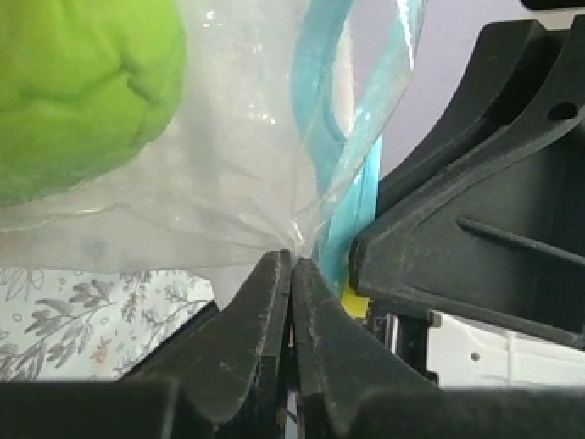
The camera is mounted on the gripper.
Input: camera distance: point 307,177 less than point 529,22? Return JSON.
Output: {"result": true}
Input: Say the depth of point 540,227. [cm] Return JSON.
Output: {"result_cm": 19.3}
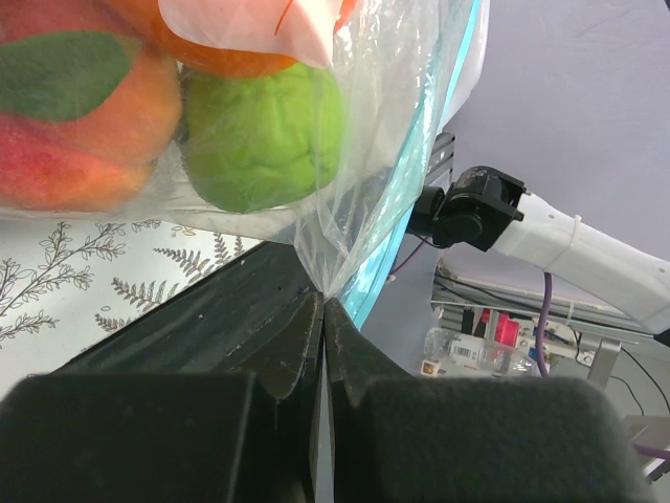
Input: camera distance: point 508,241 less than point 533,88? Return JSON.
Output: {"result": true}
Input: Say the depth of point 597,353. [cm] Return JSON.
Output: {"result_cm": 70.2}
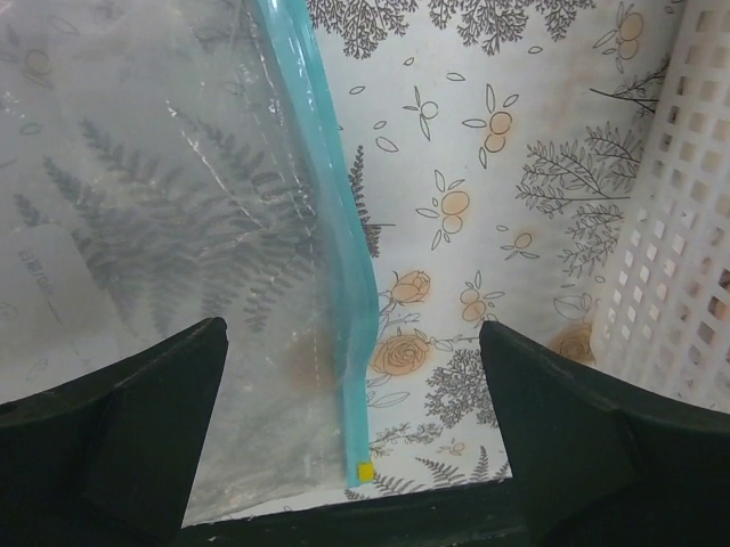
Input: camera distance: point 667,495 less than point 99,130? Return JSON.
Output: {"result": true}
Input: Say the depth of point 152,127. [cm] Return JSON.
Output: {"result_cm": 15.3}
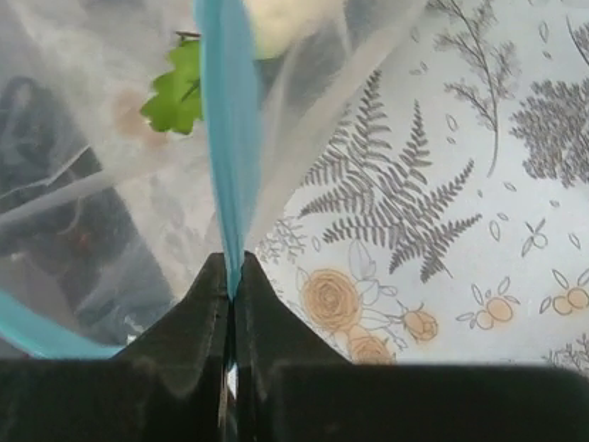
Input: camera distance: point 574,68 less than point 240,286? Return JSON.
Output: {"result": false}
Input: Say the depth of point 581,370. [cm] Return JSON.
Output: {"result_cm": 28.4}
